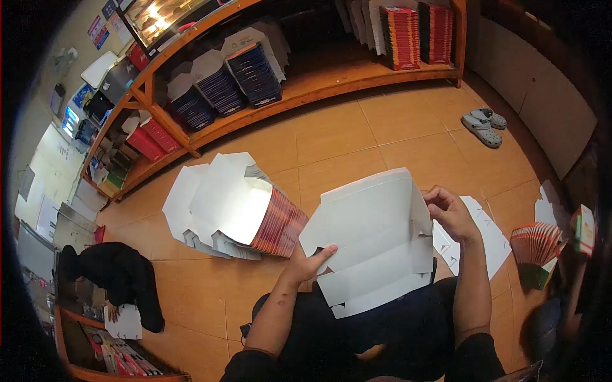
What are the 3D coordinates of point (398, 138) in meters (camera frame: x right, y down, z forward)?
(0.421, -0.270, 0.875)

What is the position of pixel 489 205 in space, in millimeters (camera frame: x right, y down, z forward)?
(739, 54, 568)

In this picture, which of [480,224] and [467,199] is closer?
[480,224]

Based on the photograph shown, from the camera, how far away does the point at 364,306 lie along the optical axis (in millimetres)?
431

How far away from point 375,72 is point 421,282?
106.0cm

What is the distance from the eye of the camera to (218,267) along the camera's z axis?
31.47 inches

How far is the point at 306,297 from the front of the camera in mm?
406

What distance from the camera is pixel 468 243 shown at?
27.6cm

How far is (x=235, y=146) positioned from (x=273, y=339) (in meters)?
1.16

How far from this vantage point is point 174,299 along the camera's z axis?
30.37 inches

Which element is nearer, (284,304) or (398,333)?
(284,304)

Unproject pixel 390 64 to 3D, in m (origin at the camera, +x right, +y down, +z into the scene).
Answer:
(0.450, -0.745, 0.891)

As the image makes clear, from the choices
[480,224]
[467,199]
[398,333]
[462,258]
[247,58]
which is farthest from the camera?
[247,58]

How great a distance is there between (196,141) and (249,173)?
39.50 inches

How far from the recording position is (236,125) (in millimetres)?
1139

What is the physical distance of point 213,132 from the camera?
1214mm

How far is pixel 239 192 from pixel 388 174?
41.2 cm

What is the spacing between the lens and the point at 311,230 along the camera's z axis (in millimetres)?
341

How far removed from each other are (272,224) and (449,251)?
625 millimetres

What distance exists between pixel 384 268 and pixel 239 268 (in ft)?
2.11

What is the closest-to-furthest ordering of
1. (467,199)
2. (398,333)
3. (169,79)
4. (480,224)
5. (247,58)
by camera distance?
(398,333)
(480,224)
(467,199)
(247,58)
(169,79)

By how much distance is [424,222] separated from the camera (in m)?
0.37
